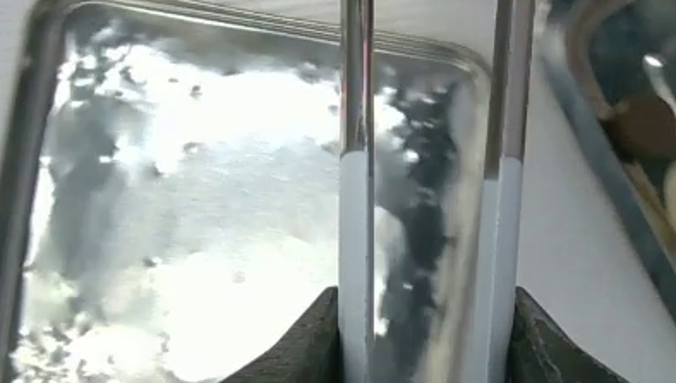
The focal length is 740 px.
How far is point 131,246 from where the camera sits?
306 millimetres

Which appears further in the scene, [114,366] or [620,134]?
[114,366]

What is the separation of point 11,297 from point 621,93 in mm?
257

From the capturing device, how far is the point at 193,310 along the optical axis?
0.303 meters

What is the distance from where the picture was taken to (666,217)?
0.280 metres

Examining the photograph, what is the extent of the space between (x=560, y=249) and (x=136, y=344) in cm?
17.3

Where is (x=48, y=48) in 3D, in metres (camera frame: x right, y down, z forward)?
(-0.112, -0.056, 0.311)

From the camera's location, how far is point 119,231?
307 mm

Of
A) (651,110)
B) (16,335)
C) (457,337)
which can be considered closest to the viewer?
(651,110)

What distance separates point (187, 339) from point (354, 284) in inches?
7.90

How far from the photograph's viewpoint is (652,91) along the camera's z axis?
285mm

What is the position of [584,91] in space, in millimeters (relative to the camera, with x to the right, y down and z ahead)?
(96, -39, 281)

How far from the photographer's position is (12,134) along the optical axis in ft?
1.021

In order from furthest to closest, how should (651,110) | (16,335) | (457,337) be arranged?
(16,335) > (457,337) > (651,110)

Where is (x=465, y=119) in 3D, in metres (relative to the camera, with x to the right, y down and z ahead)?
(0.051, -0.028, 0.292)

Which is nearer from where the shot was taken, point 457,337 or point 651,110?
point 651,110

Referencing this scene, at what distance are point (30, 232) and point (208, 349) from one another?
0.278 ft

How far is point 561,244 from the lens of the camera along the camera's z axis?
289 millimetres

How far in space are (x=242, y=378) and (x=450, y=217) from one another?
20.2 centimetres

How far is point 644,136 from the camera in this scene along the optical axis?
27.0 centimetres

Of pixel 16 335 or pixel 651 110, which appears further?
pixel 16 335

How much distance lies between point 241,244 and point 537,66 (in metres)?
0.138

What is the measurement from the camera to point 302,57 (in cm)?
29.9
